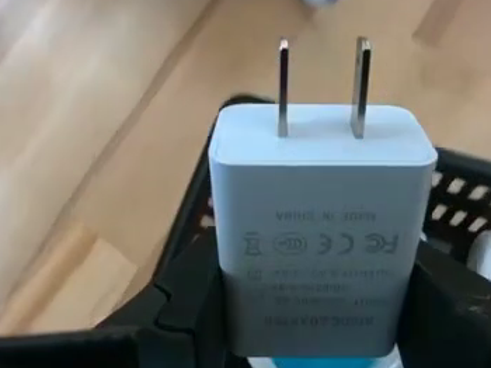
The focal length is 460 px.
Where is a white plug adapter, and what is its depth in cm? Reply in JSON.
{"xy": [320, 173], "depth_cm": 6.9}
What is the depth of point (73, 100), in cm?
21.8
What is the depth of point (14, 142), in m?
0.217
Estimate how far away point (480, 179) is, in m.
0.117
